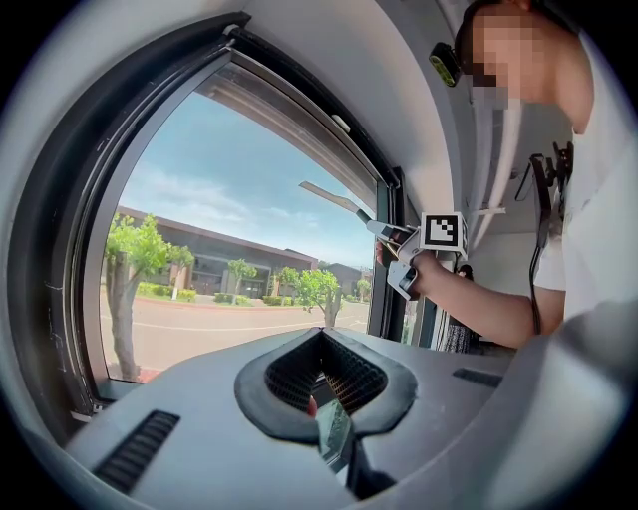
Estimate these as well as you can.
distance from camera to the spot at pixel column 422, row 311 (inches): 69
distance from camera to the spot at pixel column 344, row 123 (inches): 15
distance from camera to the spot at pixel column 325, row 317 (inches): 18
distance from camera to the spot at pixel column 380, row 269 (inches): 24
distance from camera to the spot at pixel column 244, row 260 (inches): 12
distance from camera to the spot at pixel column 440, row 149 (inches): 20
